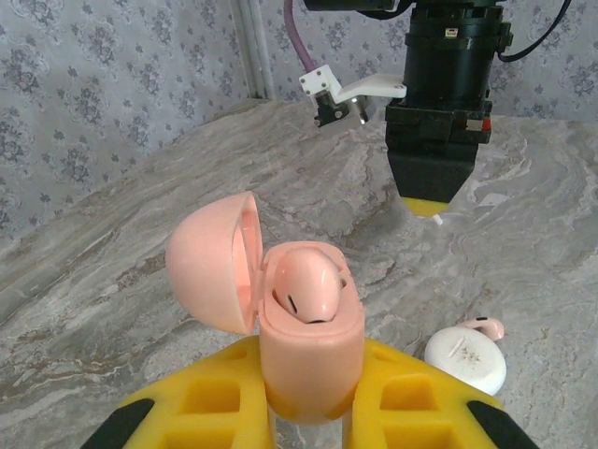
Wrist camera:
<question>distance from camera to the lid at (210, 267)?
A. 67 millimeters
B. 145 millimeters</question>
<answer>A.</answer>
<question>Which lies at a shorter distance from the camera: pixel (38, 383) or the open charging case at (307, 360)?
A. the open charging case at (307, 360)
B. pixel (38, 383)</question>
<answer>A.</answer>
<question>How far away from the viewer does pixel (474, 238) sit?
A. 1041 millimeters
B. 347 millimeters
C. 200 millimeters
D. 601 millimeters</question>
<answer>B.</answer>
